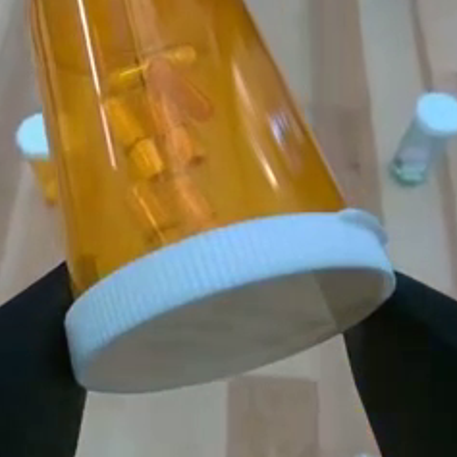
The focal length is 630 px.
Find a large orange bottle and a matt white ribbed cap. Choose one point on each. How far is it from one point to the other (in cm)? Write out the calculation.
Large orange bottle: at (180, 143), depth ≈ 8.5 cm
Matt white ribbed cap: at (232, 295), depth ≈ 7.4 cm
Offset in the image plane ≈ 1.9 cm
Depth offset = 8.5 - 7.4 = 1.1 cm
Straight-line distance = √(offset in the image plane² + depth offset²) = √(1.9² + 1.1²) = 2.2 cm
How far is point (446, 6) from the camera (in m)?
0.464
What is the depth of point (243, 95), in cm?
9.1
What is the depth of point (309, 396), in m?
0.320
